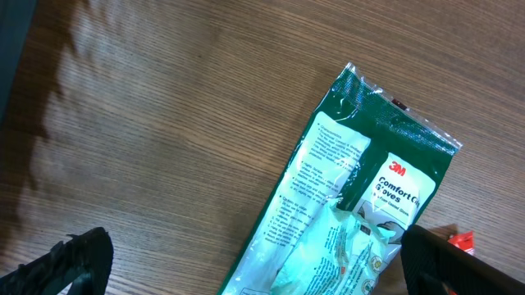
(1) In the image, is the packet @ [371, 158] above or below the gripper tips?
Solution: above
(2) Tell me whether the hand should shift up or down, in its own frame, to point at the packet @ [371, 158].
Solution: down
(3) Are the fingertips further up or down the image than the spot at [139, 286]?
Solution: up
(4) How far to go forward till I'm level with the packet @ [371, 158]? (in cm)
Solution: about 13.1 centimetres
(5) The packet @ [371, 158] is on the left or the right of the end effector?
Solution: right
